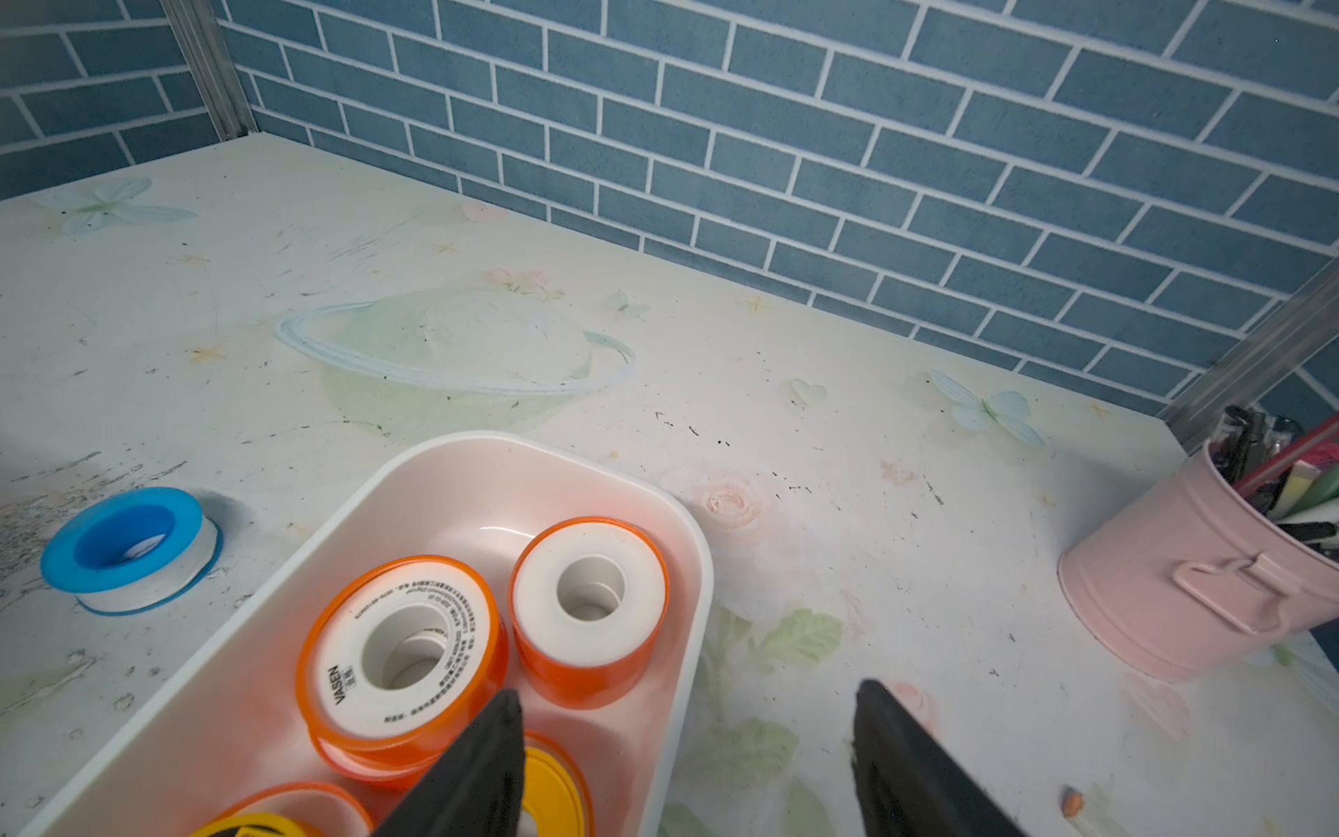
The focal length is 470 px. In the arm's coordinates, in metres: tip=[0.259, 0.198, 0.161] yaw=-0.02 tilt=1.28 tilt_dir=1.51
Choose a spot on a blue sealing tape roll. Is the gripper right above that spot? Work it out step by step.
Blue sealing tape roll: pixel (141, 573)
Going straight down, the gripper lands at: (639, 804)
Offset right in the image ≈ -0.233 m
Offset up in the image ≈ 0.080 m
Image right, in the arm's axes = (cos(yaw), sin(yaw)) = (cos(-0.02), sin(-0.02)) = (1.000, -0.020)
Image up, in the arm's axes = (-sin(yaw), cos(yaw)) = (0.020, 1.000)
Move = offset right · image right + offset up · image up = -0.233 · (1.000, -0.020) + 0.080 · (0.020, 1.000) = (-0.231, 0.085) m
Goal = tip + move = (0.259, 0.198) + (-0.231, 0.085) = (0.028, 0.283) m
Length of the move = √((-0.231)² + 0.085²) = 0.246 m
Lined up (within 0.02 m)? 0.246 ≥ 0.02, so no
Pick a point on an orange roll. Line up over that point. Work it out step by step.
Orange roll: pixel (588, 594)
Going straight down, the gripper lands at: (639, 804)
Offset right in the image ≈ -0.028 m
Offset up in the image ≈ 0.088 m
Image right, in the arm's axes = (cos(yaw), sin(yaw)) = (cos(-0.02), sin(-0.02)) = (1.000, -0.020)
Image up, in the arm's axes = (-sin(yaw), cos(yaw)) = (0.020, 1.000)
Move = offset right · image right + offset up · image up = -0.028 · (1.000, -0.020) + 0.088 · (0.020, 1.000) = (-0.026, 0.089) m
Goal = tip + move = (0.259, 0.198) + (-0.026, 0.089) = (0.233, 0.287) m
Length of the move = √((-0.026)² + 0.089²) = 0.093 m
Already lined up (within 0.02 m)? 0.093 ≥ 0.02, so no
